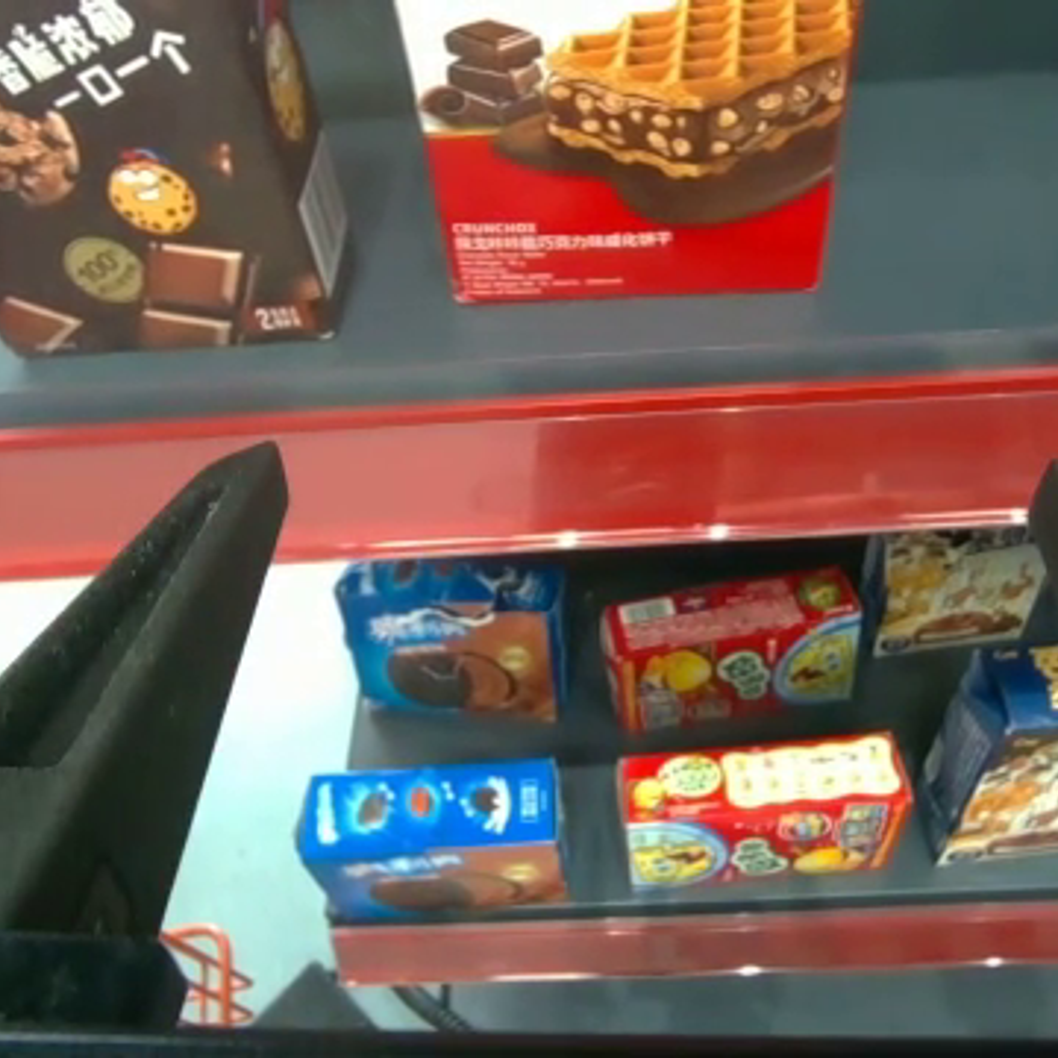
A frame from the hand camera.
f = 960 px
Placing a thin print of this photo face up on a lightbox and looking down, which side would the cookie box seen at (794, 806) appear on: left or right?
(a) right (b) left
Answer: (a)
Turn this picture through a full turn: is the cookie box seen at (794, 806) then on the right or left of it?
(a) left (b) right
Answer: (b)
